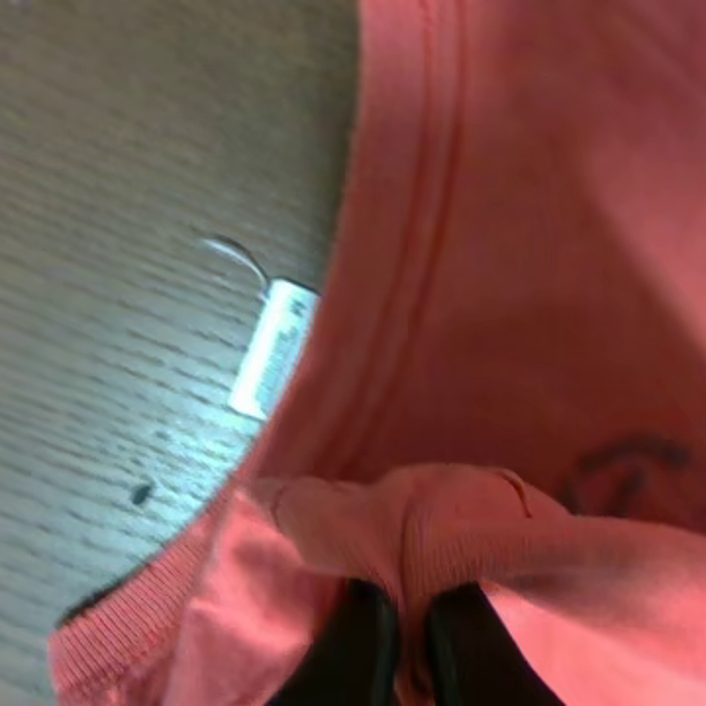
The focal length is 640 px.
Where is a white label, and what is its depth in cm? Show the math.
Pixel: (279, 336)
Edge pixels: (250, 414), (297, 287)
Size in the image = √((297 - 250)² + (414 - 287)²) = 135 px
Real size ≈ 3.2 cm
Depth = focal length × real size / size in the image = 640 × 3.2 / 135 = 15.2 cm
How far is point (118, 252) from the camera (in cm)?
13.9
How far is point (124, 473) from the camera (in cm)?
15.0
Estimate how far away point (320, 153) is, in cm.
13.8
